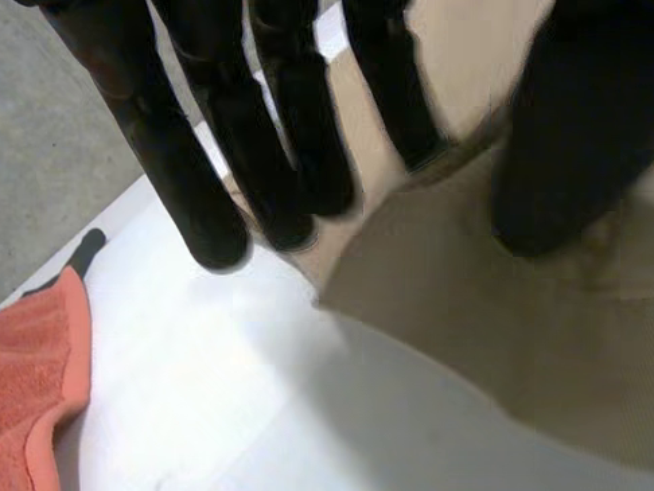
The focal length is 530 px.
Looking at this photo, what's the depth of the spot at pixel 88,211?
651 mm.

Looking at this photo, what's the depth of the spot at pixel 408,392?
159 mm.

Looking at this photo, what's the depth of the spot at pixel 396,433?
149 mm.

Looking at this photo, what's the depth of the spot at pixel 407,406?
155 mm.

